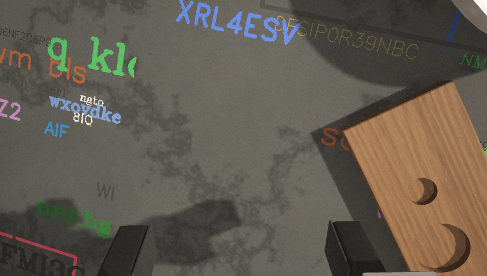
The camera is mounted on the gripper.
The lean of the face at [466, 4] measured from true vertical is 6 deg.
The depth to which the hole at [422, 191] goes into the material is 4 mm.
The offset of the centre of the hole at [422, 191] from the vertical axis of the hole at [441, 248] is 32 mm.
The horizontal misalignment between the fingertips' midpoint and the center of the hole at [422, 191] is 85 mm.
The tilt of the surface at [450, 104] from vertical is 90 deg.
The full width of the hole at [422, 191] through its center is 14 mm.
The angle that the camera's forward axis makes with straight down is 14 deg.
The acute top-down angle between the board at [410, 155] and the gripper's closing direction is 63 deg.
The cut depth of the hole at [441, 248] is 4 mm.
